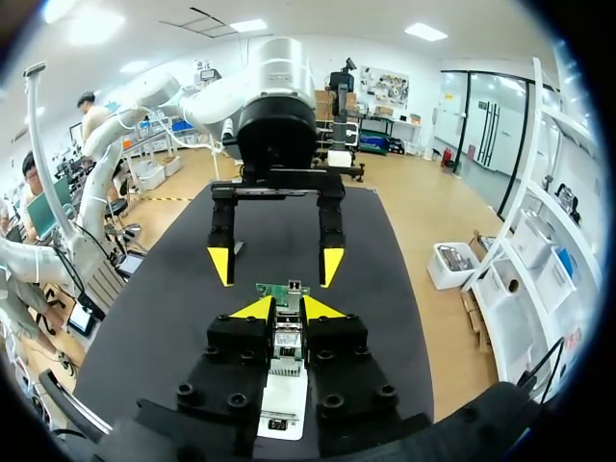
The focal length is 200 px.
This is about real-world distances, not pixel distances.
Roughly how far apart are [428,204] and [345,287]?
2.339 metres

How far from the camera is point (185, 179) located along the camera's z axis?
2.707 m

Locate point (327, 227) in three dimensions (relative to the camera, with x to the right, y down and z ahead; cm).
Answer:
(2.9, 0.2, 19.3)

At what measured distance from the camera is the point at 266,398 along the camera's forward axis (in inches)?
8.65

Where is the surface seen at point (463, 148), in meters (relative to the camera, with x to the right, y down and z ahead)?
(3.439, -1.599, 2.937)

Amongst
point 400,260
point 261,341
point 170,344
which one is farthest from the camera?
point 400,260

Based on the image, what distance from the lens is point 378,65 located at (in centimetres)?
284.2

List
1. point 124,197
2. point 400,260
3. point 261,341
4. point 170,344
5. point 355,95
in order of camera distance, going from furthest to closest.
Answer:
point 355,95, point 124,197, point 400,260, point 170,344, point 261,341

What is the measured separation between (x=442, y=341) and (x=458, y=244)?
31.37 inches

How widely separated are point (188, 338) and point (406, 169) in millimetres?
3567

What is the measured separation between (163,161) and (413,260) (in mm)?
3919

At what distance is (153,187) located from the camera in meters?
2.529

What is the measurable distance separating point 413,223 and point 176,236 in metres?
2.008

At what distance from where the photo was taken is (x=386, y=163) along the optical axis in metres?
3.178

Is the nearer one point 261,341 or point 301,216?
point 261,341

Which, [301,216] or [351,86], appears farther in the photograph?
[351,86]

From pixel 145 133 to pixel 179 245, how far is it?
3.408m

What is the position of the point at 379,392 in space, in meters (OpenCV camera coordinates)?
(0.026, 0.052, 0.044)

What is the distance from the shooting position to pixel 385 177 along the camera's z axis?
8.783 feet

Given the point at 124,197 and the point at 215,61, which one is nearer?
the point at 124,197

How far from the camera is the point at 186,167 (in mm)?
3117

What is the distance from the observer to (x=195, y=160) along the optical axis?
3.390m

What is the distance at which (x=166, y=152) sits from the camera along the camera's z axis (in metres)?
3.793
